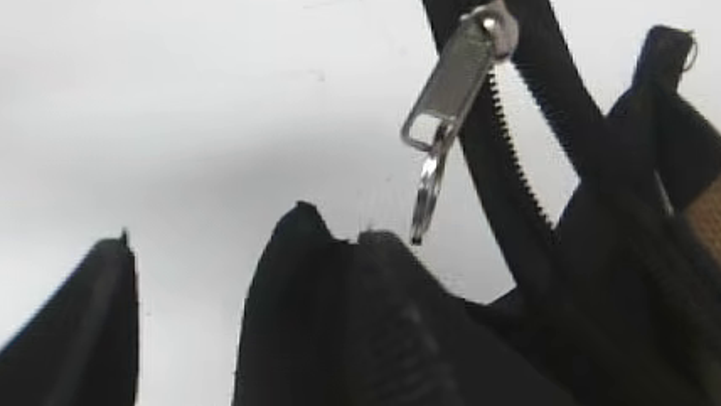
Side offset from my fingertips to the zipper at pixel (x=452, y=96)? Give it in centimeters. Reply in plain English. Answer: Lining my fingers up with the zipper at pixel (x=452, y=96) takes a sideways move of 3.7 centimeters right.
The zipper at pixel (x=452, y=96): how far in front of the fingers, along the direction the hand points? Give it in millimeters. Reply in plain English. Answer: Counting only the direction the gripper points, the zipper at pixel (x=452, y=96) is ahead of the jaw tips by 33 millimeters.
